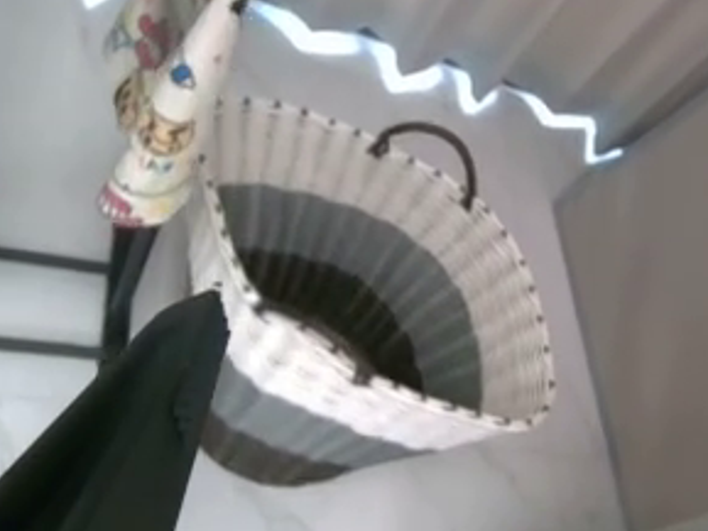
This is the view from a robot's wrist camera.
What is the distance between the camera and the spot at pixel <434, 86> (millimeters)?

1780 millimeters

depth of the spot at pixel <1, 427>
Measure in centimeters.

112.3 centimeters

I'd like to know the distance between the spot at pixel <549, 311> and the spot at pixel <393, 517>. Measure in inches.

23.5 inches

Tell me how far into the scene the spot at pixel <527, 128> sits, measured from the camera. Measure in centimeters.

184.0 centimeters

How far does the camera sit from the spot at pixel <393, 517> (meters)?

1.264 meters

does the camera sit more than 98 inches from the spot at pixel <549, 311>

no

